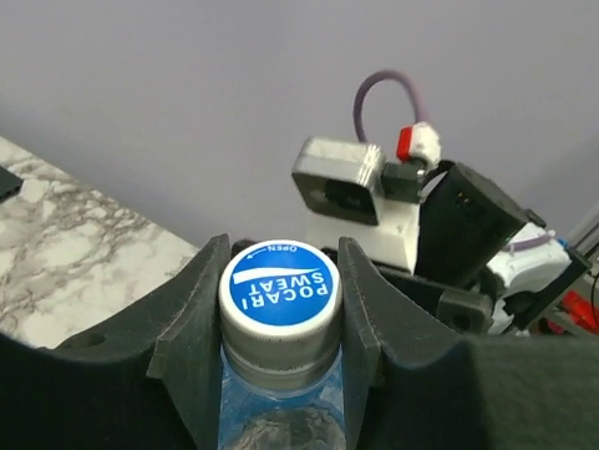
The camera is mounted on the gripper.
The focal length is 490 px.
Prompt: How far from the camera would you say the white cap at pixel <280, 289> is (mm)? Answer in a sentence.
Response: Relative to the camera, the white cap at pixel <280, 289> sits at a depth of 113 mm.

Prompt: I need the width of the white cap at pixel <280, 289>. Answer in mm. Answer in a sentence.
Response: A grasp on the white cap at pixel <280, 289> requires a jaw opening of about 26 mm.

